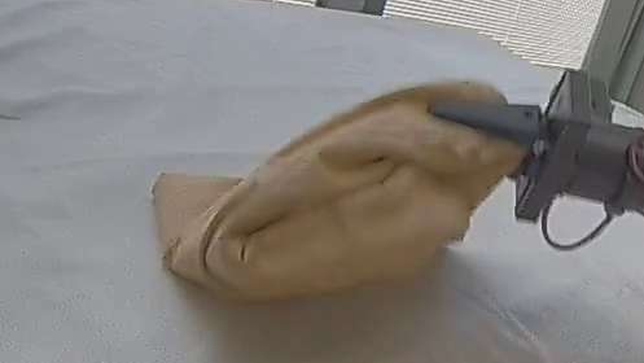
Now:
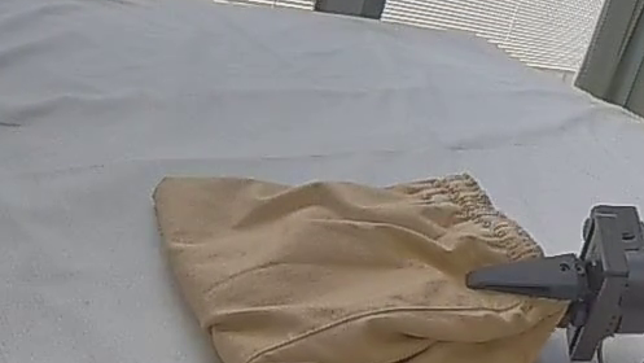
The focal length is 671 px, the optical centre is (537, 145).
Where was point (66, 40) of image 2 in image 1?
[68, 35]
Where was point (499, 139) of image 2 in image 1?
hidden
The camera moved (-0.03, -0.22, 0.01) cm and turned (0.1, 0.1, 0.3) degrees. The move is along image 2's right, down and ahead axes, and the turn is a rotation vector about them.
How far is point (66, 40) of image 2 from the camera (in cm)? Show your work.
Match in image 1: (68, 35)
Lens distortion: too large to triangulate
Estimated depth ~ 69.0 cm
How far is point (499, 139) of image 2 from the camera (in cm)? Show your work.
Match in image 1: hidden, so can't triangulate
Estimated depth ~ 91.9 cm
